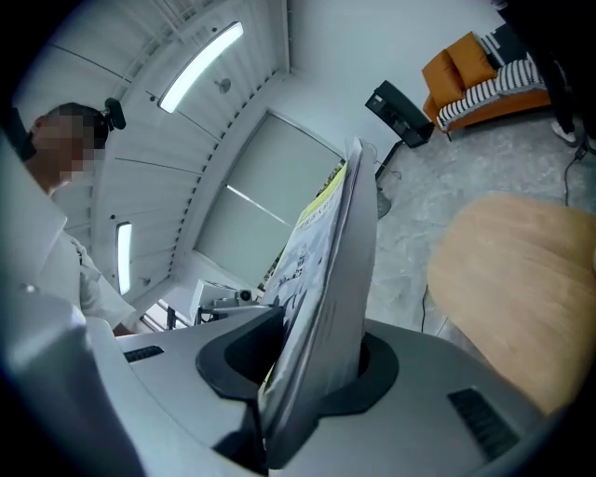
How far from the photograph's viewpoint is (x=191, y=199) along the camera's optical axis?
95.52 inches

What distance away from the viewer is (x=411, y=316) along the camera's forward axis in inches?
30.19

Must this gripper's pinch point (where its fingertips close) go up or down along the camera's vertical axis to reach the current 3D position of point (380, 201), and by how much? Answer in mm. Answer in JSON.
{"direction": "up", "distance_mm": 567}

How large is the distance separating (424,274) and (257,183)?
291.3 cm

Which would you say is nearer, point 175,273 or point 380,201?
point 380,201

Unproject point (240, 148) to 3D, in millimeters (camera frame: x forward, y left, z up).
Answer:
(2454, 1200, 1907)

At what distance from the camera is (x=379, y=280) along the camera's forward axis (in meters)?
1.23

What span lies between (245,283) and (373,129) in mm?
4354

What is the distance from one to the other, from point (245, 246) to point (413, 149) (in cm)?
366.6

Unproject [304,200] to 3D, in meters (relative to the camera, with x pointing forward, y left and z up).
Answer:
(2.760, -0.085, 0.829)

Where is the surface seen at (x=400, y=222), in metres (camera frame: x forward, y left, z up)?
(1.358, -1.109, 0.221)

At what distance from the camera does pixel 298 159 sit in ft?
8.38

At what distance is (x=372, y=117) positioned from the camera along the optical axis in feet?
6.78

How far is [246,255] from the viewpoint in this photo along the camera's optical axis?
3.06 metres

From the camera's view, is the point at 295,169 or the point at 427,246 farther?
the point at 295,169

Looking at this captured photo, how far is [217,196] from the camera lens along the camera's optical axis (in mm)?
2708

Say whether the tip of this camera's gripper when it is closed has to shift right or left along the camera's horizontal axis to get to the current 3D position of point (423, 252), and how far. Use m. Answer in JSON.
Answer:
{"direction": "right", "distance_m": 1.012}

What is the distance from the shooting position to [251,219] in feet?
9.34

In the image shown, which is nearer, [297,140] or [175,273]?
[297,140]

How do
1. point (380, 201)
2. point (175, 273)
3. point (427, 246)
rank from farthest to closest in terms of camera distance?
point (175, 273) → point (380, 201) → point (427, 246)

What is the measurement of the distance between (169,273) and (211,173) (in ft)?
8.92

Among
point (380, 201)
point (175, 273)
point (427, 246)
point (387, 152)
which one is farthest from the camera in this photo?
point (175, 273)

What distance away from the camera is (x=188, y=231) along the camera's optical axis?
258.2 centimetres

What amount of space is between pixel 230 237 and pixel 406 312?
318.7 centimetres

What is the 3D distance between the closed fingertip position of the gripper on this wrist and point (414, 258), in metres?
1.31

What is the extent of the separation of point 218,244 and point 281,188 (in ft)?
6.22

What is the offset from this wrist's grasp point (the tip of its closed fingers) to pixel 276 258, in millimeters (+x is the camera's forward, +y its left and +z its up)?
(2965, 513, -304)
